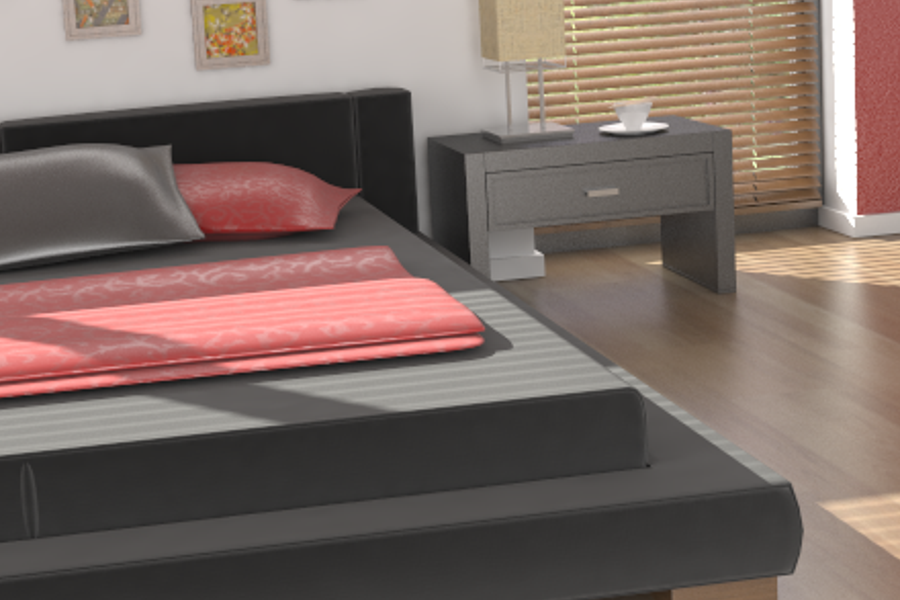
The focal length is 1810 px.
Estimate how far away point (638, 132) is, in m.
4.722
